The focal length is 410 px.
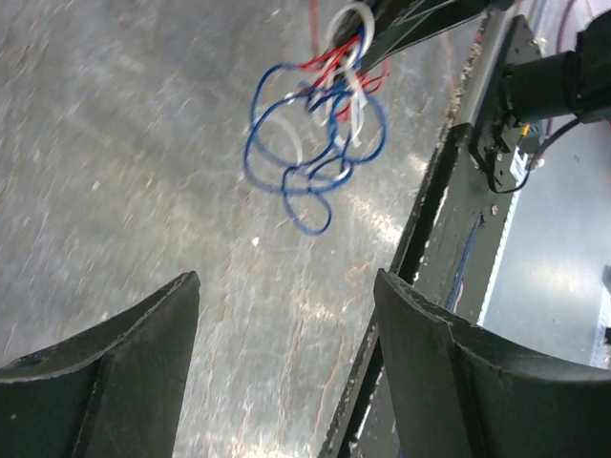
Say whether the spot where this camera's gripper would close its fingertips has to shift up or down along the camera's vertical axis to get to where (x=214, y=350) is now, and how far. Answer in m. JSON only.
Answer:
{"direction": "down", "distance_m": 0.051}

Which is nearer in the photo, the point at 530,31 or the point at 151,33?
the point at 151,33

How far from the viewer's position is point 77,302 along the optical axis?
191mm

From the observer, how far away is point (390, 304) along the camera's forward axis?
5.02 inches

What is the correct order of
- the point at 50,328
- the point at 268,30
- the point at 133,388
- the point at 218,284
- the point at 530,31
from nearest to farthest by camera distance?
the point at 133,388 → the point at 50,328 → the point at 218,284 → the point at 268,30 → the point at 530,31

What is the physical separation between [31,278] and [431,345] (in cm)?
17.4

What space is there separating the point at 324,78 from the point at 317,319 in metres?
0.169

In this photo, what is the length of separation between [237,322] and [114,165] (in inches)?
4.47

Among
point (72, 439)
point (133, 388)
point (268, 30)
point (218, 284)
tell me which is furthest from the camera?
point (268, 30)

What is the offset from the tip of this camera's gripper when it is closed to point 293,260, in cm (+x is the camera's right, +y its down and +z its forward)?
(-0.1, 0.1, 12.6)

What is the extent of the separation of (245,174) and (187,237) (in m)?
0.054

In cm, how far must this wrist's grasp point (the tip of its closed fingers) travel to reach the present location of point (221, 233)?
10.2

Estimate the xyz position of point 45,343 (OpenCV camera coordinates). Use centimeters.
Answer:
(-11.9, 5.3, 18.2)

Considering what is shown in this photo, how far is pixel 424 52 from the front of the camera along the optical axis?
1.220 ft

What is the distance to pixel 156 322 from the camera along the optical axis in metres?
0.100

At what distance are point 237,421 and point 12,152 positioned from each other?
18.9 centimetres

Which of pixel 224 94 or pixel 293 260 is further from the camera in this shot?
pixel 293 260

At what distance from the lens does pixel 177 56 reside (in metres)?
0.223

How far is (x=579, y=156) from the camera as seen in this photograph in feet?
1.997

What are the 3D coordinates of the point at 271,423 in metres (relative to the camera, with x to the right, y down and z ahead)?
(-0.022, 0.125, 0.264)

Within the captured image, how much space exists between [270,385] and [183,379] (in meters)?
0.149

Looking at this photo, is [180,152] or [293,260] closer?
[180,152]

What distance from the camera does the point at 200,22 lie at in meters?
0.232

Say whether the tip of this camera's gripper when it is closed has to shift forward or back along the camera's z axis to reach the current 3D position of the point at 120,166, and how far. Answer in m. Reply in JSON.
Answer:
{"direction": "forward", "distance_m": 0.055}

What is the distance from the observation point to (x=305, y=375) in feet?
0.926

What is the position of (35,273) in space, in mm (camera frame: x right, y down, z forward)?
(-122, 20, 180)

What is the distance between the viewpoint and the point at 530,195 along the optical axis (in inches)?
19.90
